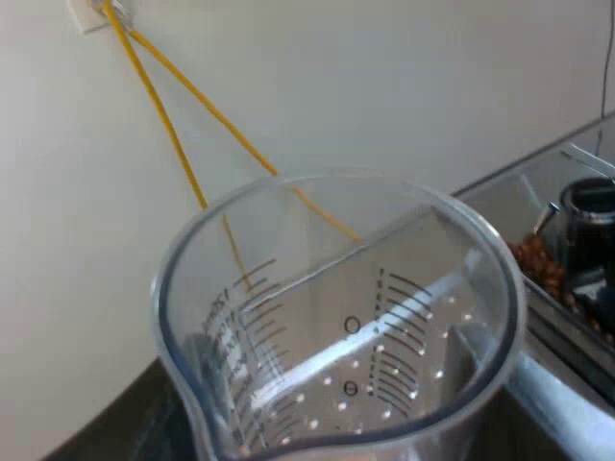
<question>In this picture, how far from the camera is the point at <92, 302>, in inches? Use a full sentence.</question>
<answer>The range from the camera to the point at <92, 302> is 42.1 in.</answer>
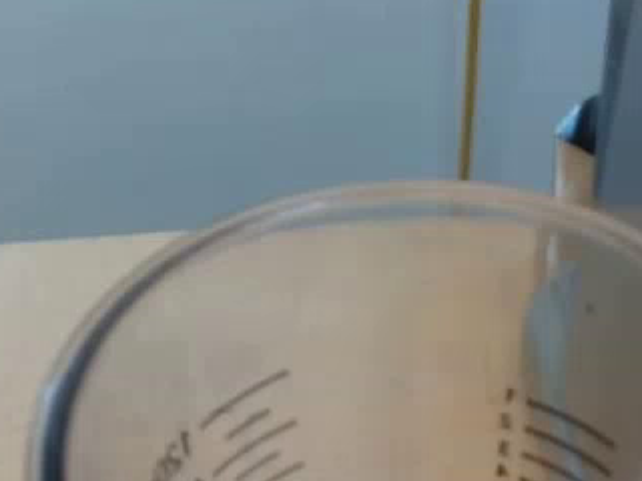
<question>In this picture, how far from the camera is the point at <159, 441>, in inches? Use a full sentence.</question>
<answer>The range from the camera to the point at <159, 441> is 4.1 in.</answer>
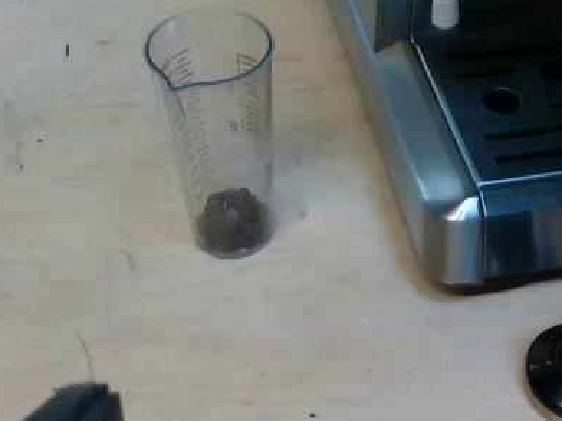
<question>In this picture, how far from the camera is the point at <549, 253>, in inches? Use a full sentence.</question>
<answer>The range from the camera to the point at <549, 253> is 15.4 in.</answer>
